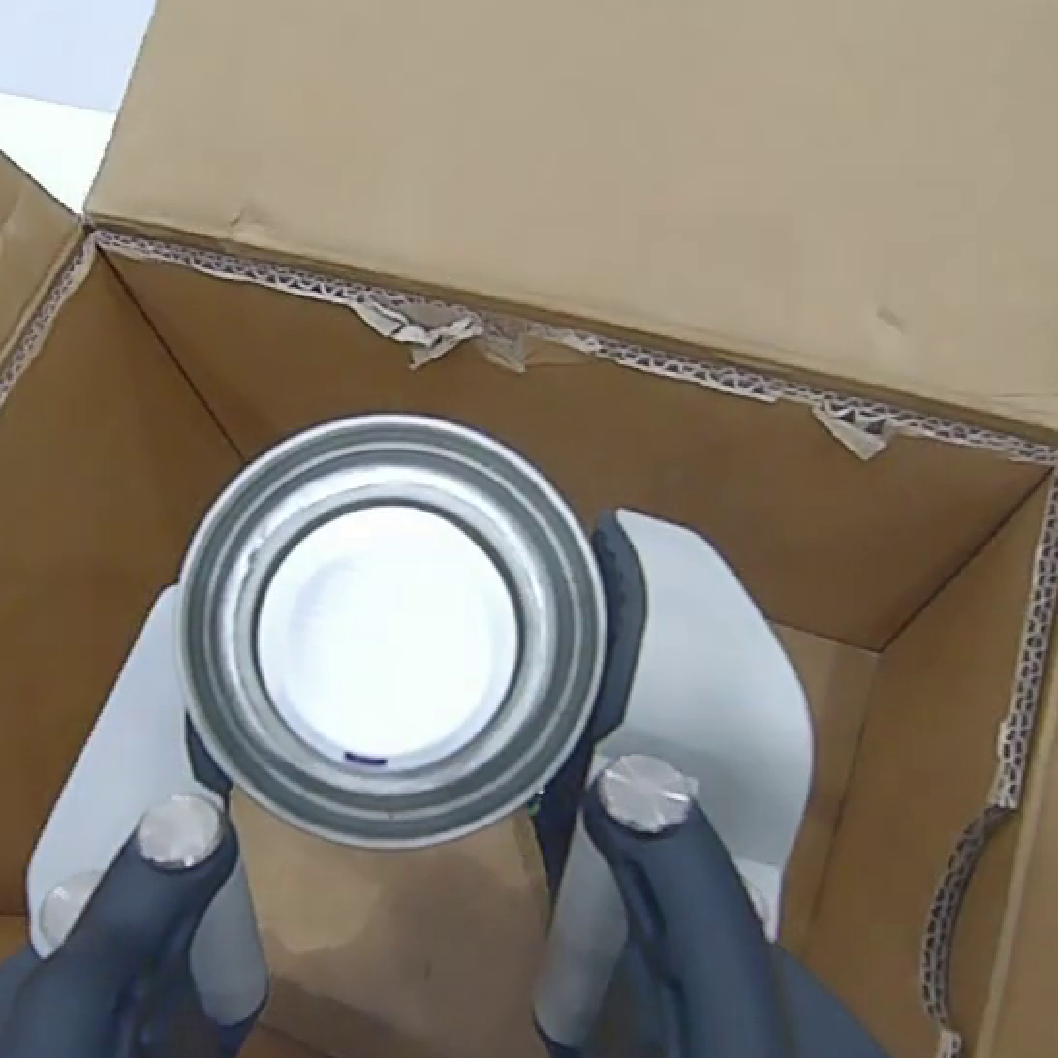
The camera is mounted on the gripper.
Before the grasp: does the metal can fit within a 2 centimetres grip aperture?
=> nope
